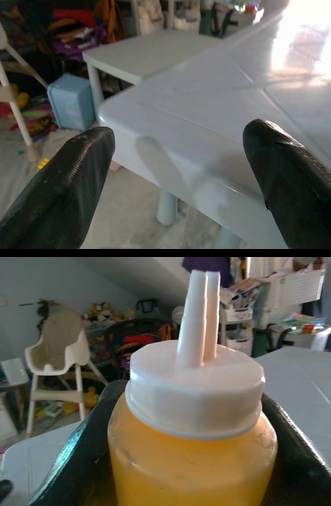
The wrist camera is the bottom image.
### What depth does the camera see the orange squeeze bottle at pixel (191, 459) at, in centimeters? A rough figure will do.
6 cm

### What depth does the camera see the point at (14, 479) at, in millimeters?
257 mm

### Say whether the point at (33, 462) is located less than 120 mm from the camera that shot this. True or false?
false

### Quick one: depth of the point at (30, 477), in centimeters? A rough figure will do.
26 cm

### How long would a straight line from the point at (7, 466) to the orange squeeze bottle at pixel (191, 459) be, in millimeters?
320 mm

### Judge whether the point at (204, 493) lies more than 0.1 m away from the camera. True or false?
false

